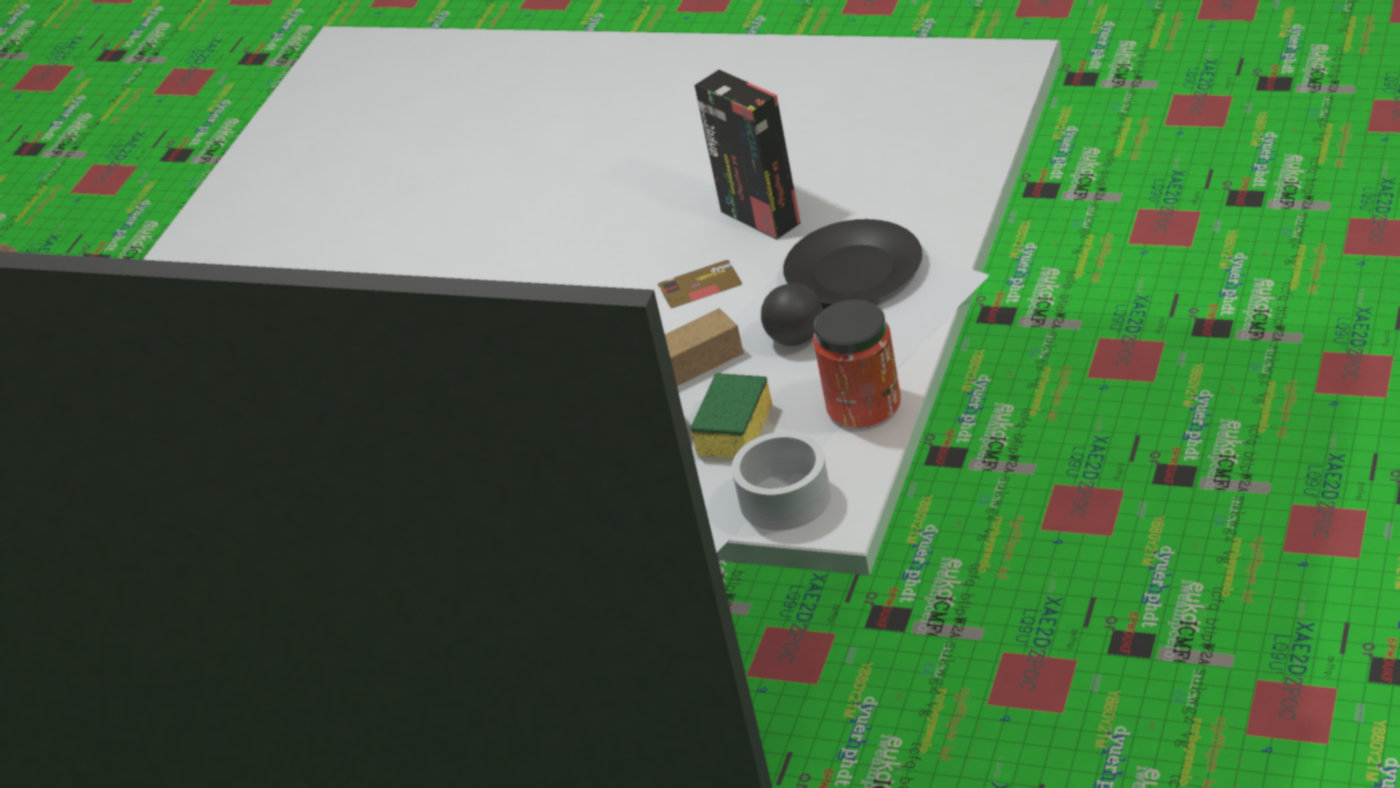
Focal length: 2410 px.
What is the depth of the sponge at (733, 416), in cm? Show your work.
True size ≈ 6.6 cm
Opposite edges: (702, 403), (761, 428)
Apparent size = sqrt((761 - 702)^2 + (428 - 403)^2) = 64 px
Depth = focal length * true size / apparent size = 2410 * 6.6 / 64 = 248.5 cm
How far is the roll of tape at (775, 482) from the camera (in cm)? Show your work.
True size ≈ 8.9 cm
Opposite edges: (736, 490), (826, 472)
Apparent size = sqrt((826 - 736)^2 + (490 - 472)^2) = 92 px
Depth = focal length * true size / apparent size = 2410 * 8.9 / 92 = 233.1 cm
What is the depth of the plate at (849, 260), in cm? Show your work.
True size ≈ 15.3 cm
Opposite edges: (783, 266), (922, 254)
Apparent size = sqrt((922 - 783)^2 + (266 - 254)^2) = 140 px
Depth = focal length * true size / apparent size = 2410 * 15.3 / 140 = 263.4 cm
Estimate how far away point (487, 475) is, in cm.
188.1
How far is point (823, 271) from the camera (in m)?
2.666
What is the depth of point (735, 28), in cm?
447.7
